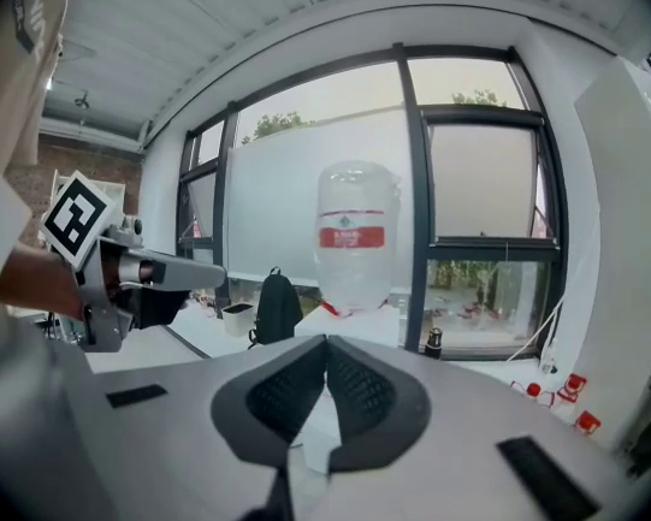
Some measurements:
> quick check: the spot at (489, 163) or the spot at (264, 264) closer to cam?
The spot at (489, 163).
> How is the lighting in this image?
Bright daylight comes in through the windows, lighting the room well.
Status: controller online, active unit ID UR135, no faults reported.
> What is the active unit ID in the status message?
It's UR135.
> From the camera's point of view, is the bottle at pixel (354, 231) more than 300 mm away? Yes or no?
Yes.
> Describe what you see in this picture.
A black gripper points toward a large clear water jug with a red and white label in front of big dark-framed windows, with a backpack nearby and another device carrying a square black-and-white marker on the left.
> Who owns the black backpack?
Can't tell from the photo.
